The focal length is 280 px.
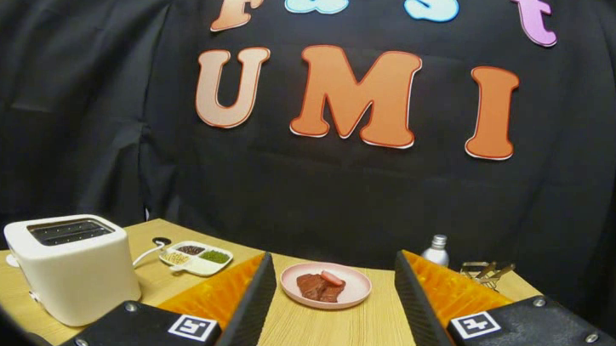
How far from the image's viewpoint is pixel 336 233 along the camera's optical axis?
0.820 metres

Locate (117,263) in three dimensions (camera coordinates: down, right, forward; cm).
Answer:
(16.7, -29.0, 32.7)

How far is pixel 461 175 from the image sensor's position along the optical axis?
0.689 meters

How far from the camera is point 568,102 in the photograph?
0.549 meters

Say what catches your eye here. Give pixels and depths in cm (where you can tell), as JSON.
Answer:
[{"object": "pink plate", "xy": [350, 295], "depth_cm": 52.2}, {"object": "small silver bottle", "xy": [436, 249], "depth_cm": 44.4}, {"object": "white toaster", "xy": [73, 267]}, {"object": "wooden table", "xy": [328, 343], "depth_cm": 36.3}]

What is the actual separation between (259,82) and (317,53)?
223mm

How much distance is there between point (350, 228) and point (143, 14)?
1.376 m

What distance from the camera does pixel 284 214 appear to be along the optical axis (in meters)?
0.875

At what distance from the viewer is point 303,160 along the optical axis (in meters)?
0.839

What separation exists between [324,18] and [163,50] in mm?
784

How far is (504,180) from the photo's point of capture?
0.648 m

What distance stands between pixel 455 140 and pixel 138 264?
87.9 centimetres

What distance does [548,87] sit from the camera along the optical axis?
0.571 m

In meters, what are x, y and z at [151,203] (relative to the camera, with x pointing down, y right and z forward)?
(0.173, -0.689, 1.090)

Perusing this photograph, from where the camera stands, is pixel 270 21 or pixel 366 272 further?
pixel 270 21

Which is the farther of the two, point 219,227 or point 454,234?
point 219,227

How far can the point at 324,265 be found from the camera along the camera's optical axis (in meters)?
0.639

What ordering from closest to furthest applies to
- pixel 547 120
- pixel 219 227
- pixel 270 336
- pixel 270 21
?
pixel 270 336 → pixel 547 120 → pixel 270 21 → pixel 219 227
